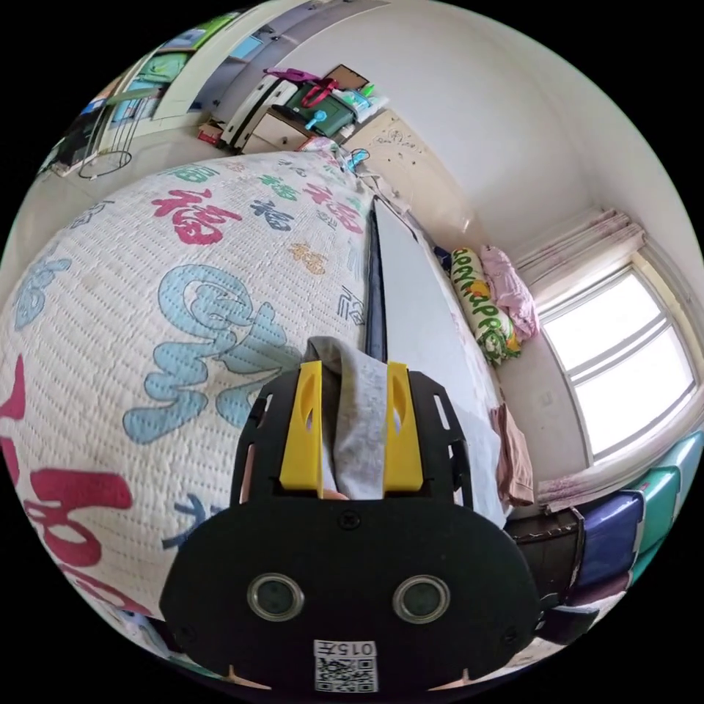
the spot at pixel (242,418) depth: 141 mm
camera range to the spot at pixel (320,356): 192 mm
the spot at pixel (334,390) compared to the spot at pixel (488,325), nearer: the spot at pixel (334,390)
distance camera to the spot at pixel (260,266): 210 mm
